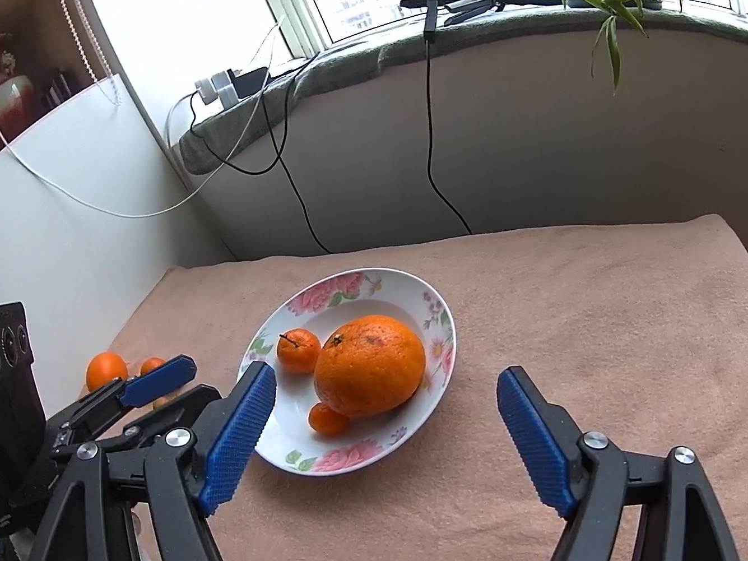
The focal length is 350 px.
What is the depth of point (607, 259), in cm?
25.1
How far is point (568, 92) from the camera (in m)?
0.32
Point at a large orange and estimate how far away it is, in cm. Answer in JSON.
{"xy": [370, 367], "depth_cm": 18.8}
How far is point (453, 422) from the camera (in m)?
0.21
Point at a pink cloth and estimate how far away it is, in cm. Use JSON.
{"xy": [650, 329], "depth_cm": 19.2}
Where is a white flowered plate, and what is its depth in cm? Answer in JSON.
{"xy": [339, 299], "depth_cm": 30.5}
